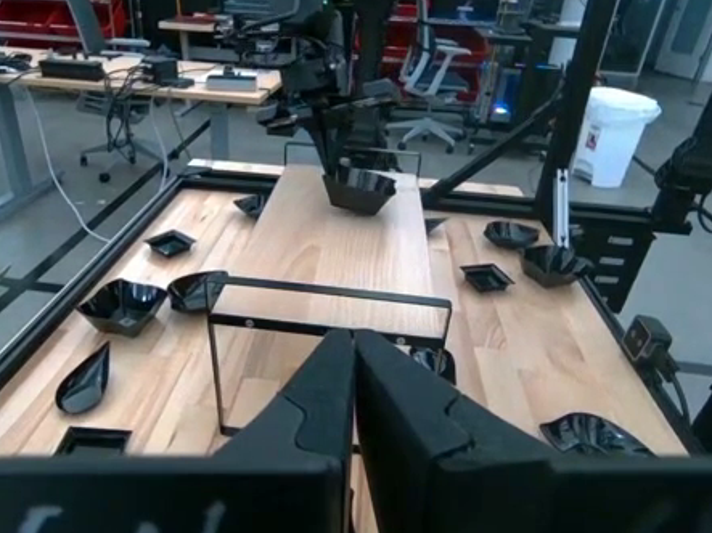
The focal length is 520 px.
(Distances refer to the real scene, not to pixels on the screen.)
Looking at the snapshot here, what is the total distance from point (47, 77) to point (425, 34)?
2.849 m

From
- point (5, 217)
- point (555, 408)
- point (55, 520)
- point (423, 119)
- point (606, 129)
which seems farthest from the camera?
point (423, 119)

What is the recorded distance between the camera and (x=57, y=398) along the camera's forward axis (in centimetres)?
51.0

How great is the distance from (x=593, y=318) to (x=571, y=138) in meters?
0.375

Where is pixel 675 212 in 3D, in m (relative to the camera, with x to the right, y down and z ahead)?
(0.611, -0.104, 1.053)

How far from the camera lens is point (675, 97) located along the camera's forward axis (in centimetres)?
534.6

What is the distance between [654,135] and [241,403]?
4609mm

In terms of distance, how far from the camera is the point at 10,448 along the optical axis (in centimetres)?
45.9

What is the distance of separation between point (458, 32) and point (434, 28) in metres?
0.195

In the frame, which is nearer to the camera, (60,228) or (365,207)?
(365,207)

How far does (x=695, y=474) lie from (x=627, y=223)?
1.140 m

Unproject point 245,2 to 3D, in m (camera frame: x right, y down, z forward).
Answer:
(-1.001, -2.376, 4.588)

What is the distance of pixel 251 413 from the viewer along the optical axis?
20.79 inches

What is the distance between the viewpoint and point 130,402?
52.9 centimetres

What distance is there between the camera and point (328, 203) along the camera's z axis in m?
0.664

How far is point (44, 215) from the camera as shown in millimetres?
2631

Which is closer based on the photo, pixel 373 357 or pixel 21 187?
pixel 373 357

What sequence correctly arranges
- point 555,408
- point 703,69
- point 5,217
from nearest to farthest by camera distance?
point 555,408 → point 5,217 → point 703,69

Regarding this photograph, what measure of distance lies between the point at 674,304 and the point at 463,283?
7.090 feet

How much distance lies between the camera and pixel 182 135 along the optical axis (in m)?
3.501

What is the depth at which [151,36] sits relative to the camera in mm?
4511

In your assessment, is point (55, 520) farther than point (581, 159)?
No

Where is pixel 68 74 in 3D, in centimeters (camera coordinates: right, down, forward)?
(-125.0, -83.6, 214.6)
